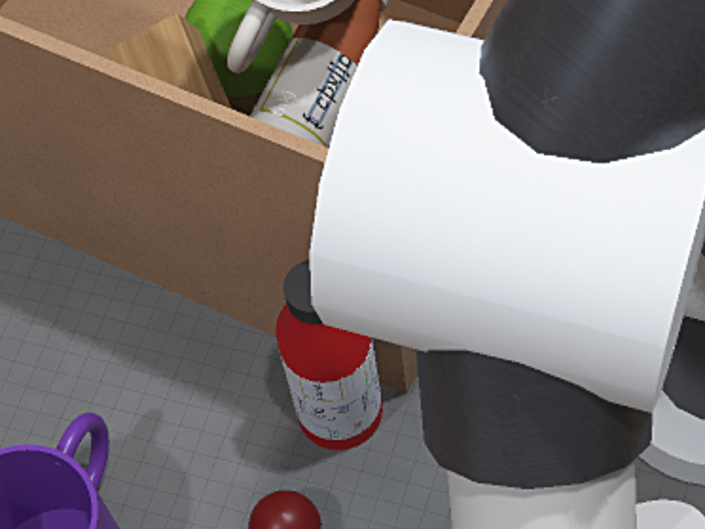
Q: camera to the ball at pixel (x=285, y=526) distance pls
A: The z-distance from the camera to the ball at pixel (x=285, y=526) is 85.1 cm.
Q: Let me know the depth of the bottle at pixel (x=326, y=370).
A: The distance between the lens and the bottle at pixel (x=326, y=370) is 82.5 cm.
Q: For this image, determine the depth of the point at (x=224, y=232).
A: From the lens, the point at (x=224, y=232) is about 86.6 cm away.
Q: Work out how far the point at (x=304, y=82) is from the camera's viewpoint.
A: Seen from the camera, the point at (x=304, y=82) lies at a depth of 88.4 cm.
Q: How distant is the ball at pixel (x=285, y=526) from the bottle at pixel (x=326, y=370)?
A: Measured in 3D, the distance from the bottle at pixel (x=326, y=370) to the ball at pixel (x=285, y=526) is 9.1 cm.
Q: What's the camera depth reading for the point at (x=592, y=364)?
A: The estimated depth of the point at (x=592, y=364) from the camera is 42.5 cm.
